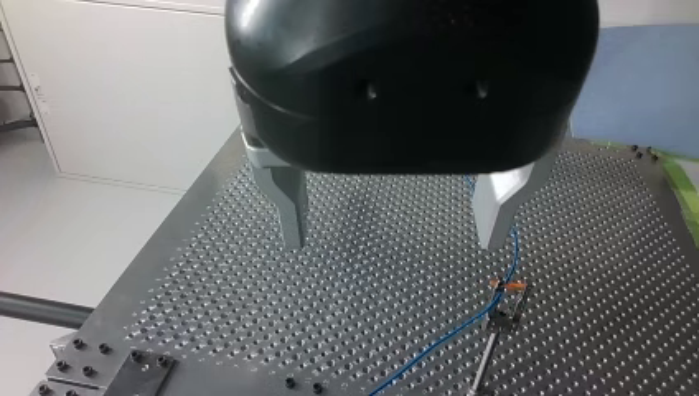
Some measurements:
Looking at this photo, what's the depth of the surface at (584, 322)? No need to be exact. I'd say 631 millimetres.
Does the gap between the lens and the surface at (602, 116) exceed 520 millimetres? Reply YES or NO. YES.
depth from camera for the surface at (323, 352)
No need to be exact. Somewhere near 573 millimetres.
